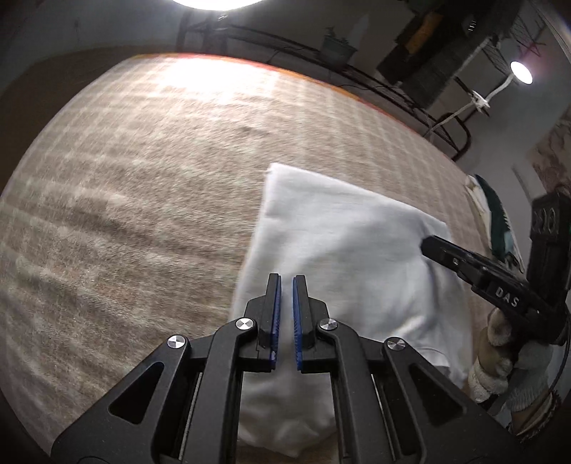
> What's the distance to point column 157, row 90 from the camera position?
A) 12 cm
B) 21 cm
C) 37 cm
B) 21 cm
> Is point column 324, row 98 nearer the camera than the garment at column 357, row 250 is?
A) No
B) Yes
A) No
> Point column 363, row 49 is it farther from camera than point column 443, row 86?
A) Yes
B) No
A) Yes
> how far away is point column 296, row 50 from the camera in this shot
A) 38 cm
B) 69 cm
B) 69 cm
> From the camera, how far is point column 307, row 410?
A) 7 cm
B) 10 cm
B) 10 cm
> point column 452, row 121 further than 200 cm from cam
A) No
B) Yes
A) No
